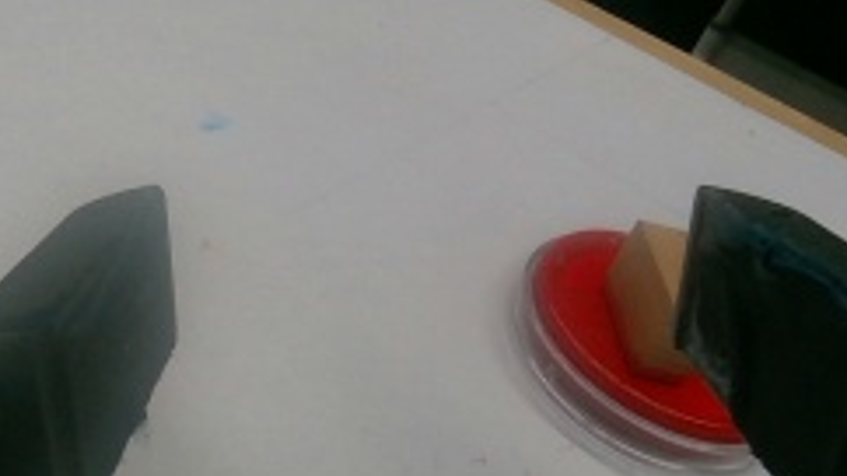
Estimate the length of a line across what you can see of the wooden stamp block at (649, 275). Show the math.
True span ≈ 4.0 cm
Endpoints: (645, 221), (657, 371)
Span in the image = √((657 − 645)² + (371 − 221)²) = 150 px
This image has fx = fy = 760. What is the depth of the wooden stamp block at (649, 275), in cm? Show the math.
Distance = focal length × true span ÷ span in the image = 760 × 4.0 ÷ 150 = 20.3 cm
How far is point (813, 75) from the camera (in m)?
1.47
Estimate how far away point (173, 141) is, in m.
0.24
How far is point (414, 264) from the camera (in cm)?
22.5
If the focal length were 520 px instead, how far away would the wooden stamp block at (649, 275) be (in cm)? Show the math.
Distance = focal length × true span ÷ span in the image = 520 × 4.0 ÷ 150 = 13.9 cm
